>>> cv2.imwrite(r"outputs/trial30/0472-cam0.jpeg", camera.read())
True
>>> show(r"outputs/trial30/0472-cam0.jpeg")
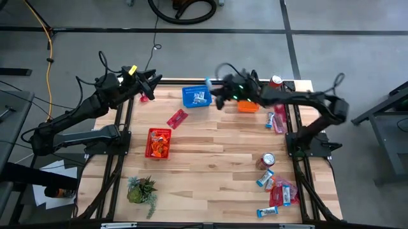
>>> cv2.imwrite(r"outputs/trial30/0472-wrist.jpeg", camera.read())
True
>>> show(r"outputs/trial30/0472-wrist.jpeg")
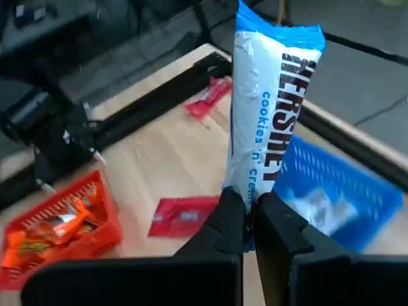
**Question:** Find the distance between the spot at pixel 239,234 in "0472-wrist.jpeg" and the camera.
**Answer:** 0.068 m

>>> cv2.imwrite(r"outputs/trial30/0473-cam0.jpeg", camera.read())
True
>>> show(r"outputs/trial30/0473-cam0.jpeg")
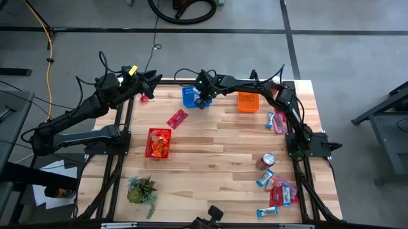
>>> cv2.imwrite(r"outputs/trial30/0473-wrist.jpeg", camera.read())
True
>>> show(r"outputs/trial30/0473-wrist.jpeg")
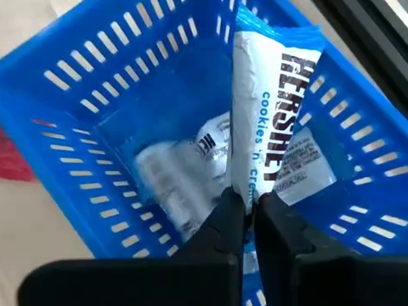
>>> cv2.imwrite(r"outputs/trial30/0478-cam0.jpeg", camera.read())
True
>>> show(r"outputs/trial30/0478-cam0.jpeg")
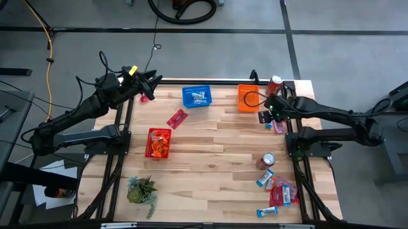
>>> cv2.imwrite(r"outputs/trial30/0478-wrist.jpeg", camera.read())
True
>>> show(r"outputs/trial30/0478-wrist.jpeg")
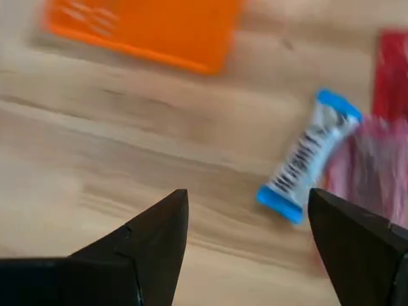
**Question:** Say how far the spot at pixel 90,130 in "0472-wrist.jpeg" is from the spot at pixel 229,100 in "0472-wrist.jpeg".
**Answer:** 0.289 m

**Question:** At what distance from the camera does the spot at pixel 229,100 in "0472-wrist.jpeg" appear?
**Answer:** 0.529 m

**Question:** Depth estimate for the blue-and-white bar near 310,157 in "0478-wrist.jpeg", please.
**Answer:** 0.182 m

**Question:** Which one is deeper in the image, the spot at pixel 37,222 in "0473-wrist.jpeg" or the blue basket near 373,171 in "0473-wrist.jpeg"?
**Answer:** the spot at pixel 37,222 in "0473-wrist.jpeg"

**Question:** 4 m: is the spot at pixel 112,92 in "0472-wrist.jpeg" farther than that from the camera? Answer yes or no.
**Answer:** no

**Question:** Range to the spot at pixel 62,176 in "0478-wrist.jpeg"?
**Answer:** 0.238 m

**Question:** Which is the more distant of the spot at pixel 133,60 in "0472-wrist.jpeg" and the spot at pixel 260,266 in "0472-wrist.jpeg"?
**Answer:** the spot at pixel 133,60 in "0472-wrist.jpeg"

